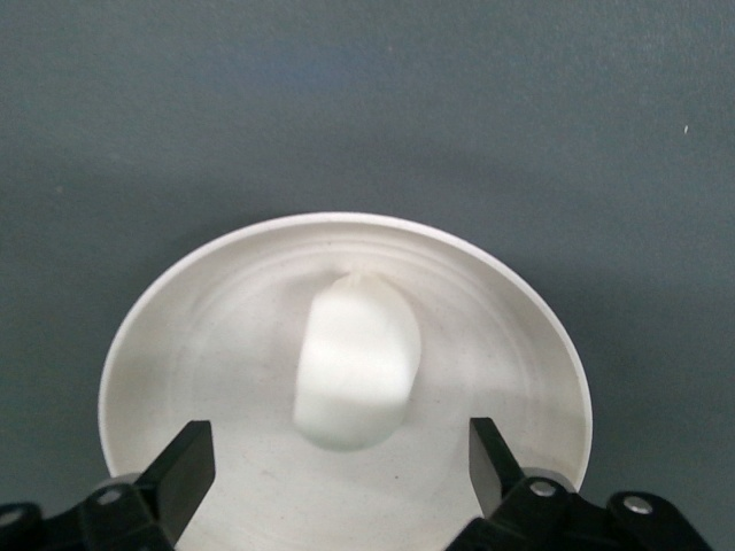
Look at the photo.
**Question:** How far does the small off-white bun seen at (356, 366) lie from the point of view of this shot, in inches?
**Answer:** Approx. 7.2 inches.

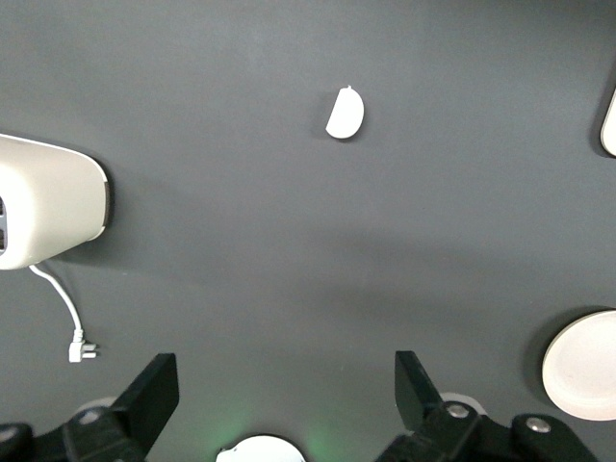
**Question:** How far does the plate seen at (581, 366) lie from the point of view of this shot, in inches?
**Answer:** Approx. 23.3 inches.

